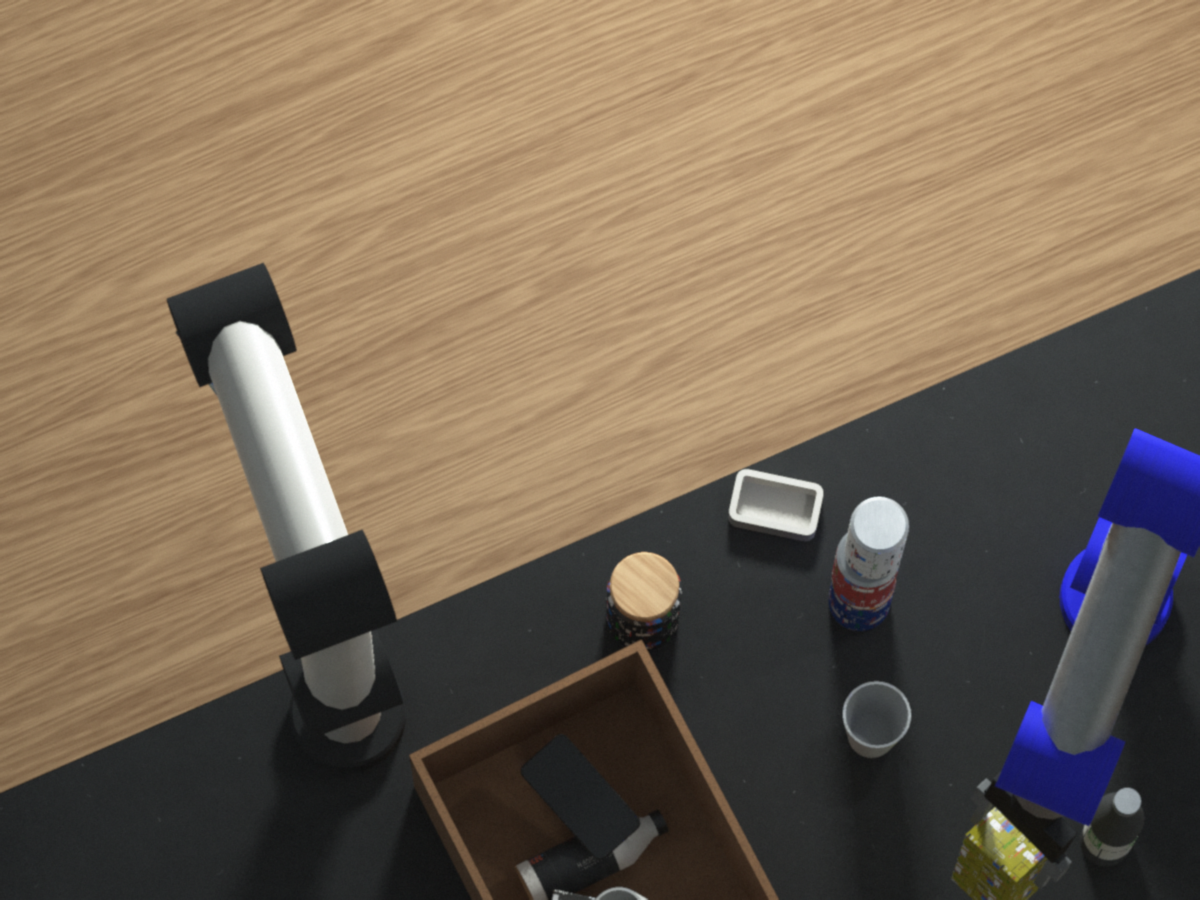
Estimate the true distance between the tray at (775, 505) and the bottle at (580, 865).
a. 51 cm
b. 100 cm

a

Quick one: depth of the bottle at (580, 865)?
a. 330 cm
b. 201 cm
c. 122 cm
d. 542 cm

d

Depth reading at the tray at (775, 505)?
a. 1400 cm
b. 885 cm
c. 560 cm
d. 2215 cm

c

